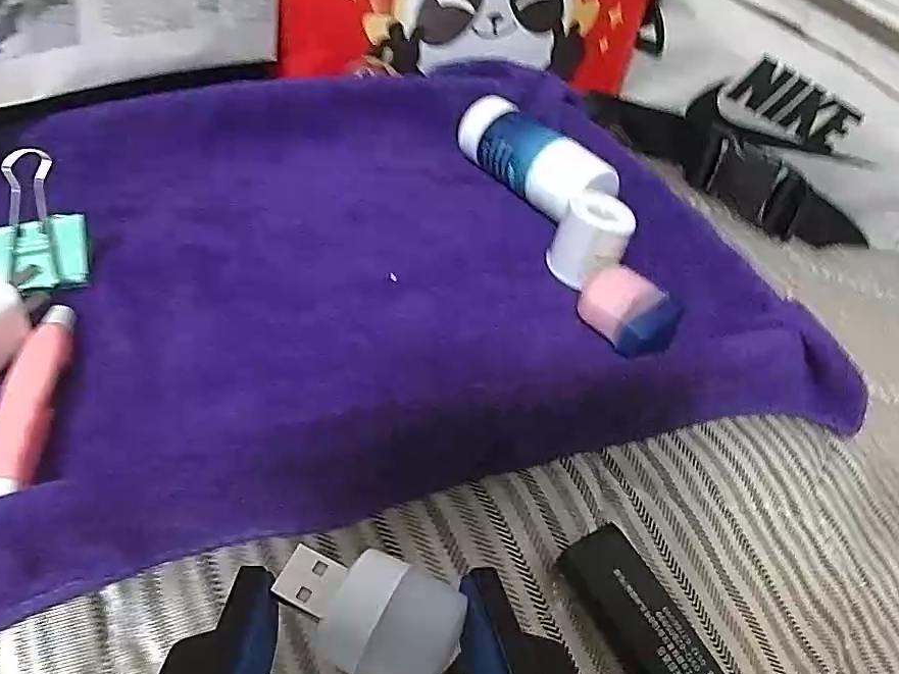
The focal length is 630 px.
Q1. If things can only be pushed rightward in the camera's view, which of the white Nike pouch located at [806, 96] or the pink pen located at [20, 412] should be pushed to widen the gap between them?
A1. The white Nike pouch

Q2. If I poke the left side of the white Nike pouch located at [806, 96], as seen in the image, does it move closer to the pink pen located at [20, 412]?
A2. No

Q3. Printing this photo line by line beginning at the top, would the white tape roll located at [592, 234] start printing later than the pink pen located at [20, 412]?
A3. No

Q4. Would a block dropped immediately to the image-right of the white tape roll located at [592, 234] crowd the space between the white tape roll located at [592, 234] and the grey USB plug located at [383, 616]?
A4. No

